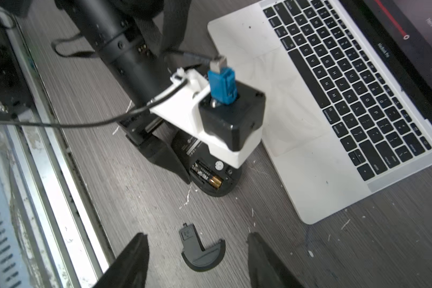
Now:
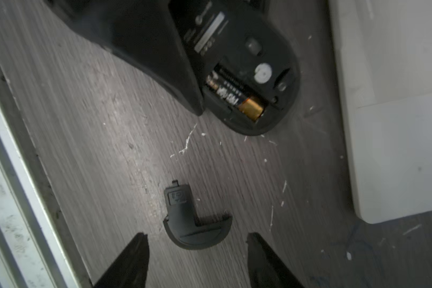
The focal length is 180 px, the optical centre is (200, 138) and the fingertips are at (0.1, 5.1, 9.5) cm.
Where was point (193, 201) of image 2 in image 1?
[198, 234]
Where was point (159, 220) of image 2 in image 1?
[179, 253]
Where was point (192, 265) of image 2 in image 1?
[205, 284]
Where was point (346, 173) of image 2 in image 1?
[287, 195]
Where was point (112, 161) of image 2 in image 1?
[145, 219]
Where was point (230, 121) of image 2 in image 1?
[203, 188]
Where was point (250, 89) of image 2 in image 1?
[214, 173]
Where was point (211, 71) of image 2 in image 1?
[194, 163]
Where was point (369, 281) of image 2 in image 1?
[333, 270]
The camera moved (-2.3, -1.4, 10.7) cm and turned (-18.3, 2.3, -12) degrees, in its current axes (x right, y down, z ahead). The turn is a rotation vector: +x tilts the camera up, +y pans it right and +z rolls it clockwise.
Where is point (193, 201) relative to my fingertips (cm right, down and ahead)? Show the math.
In image 1: (198, 234)
Lens distortion: small, but non-square pixels can throw off triangulation
Depth by eye ≈ 14.7 cm
Right of the camera ≈ -0.6 cm
Down from the camera ≈ 4.8 cm
From the fingertips = (right, down, depth) − fingertips = (-0.6, 4.8, 14.7) − (0.1, 5.1, 9.5) = (-0.7, -0.3, 5.2) cm
Is that point where the fingertips would close? no
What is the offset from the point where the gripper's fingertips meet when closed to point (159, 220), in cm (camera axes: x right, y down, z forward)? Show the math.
In image 1: (179, 253)
Lens distortion: small, but non-square pixels can throw off triangulation
Depth by eye ≈ 14.7 cm
Right of the camera ≈ -3.4 cm
Down from the camera ≈ 6.2 cm
From the fingertips = (right, down, depth) − fingertips = (-3.4, 6.2, 14.7) − (0.1, 5.1, 9.5) = (-3.5, 1.1, 5.2) cm
Is that point where the fingertips would close? no
